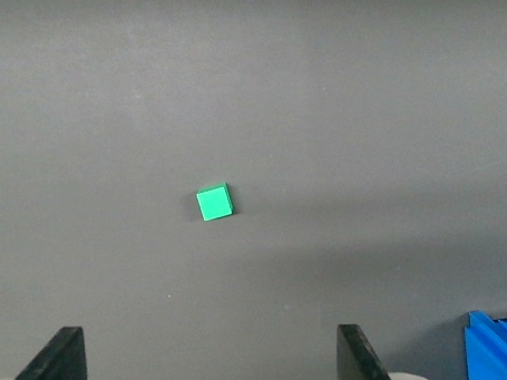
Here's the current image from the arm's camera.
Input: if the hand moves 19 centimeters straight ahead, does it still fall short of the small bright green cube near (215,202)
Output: yes
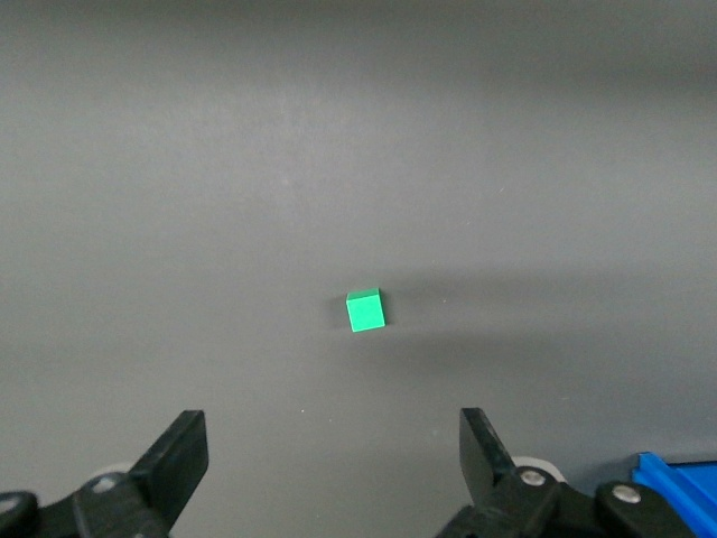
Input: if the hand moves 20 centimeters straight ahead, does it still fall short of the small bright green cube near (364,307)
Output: yes
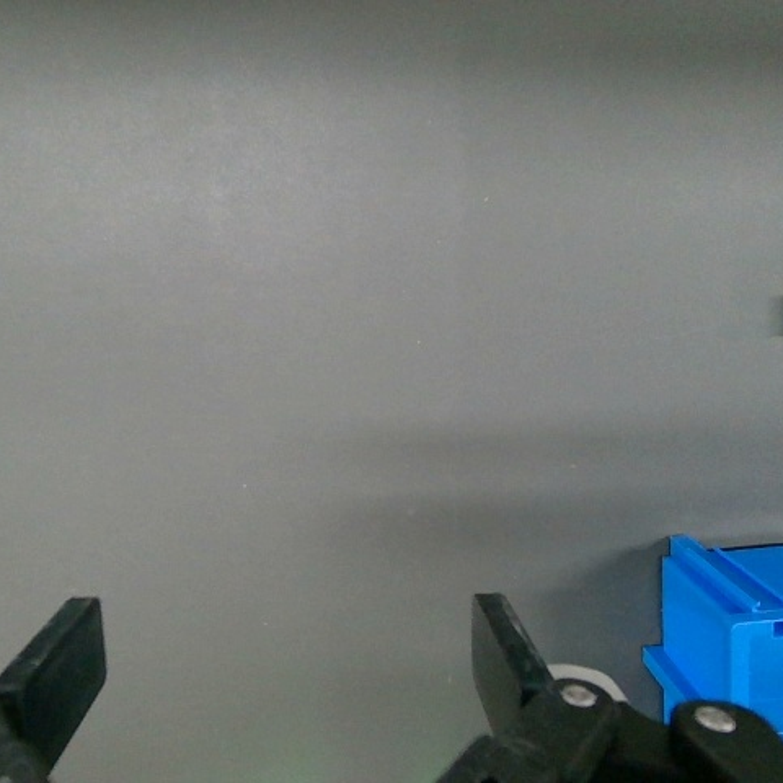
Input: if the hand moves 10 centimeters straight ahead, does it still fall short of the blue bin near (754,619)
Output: yes
